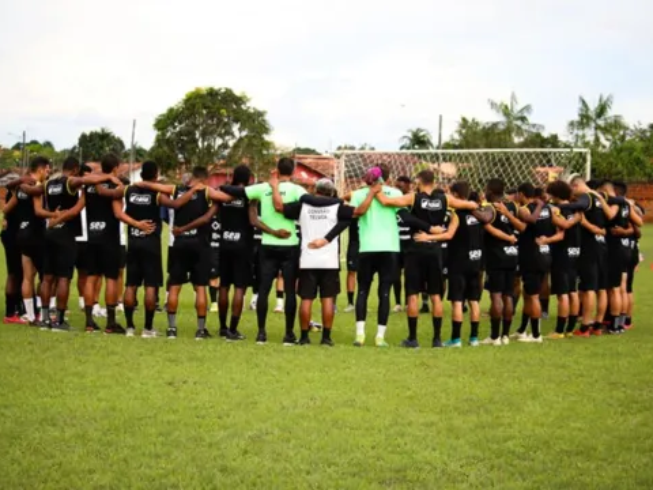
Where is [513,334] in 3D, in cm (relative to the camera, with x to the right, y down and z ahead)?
(289, 138, 1343)

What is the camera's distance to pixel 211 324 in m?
14.0

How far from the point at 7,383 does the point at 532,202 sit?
785 cm

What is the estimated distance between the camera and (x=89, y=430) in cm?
718

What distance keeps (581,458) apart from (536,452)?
0.34 m

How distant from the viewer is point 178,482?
19.4 feet

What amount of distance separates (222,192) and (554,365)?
16.2 feet

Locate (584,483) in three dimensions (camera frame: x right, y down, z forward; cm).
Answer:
(180, 167, 609)

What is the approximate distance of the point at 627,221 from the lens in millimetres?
13980

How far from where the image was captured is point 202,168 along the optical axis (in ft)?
40.7

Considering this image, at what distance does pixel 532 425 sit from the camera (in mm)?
7695

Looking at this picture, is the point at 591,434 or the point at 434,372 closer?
the point at 591,434

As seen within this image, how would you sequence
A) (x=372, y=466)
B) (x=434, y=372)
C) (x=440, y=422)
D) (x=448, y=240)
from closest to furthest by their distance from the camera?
(x=372, y=466)
(x=440, y=422)
(x=434, y=372)
(x=448, y=240)

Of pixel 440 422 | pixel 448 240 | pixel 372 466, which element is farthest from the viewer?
pixel 448 240

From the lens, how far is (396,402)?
27.8 feet

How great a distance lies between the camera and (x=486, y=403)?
8498 millimetres

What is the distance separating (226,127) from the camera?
73.3 m

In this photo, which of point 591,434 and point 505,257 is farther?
point 505,257

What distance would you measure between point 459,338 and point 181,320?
186 inches

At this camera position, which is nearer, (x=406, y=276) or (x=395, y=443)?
(x=395, y=443)

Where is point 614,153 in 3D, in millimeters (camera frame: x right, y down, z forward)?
(18192, -5807, 55010)

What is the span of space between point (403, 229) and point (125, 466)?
8.12 meters

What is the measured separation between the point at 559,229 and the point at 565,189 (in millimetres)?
606
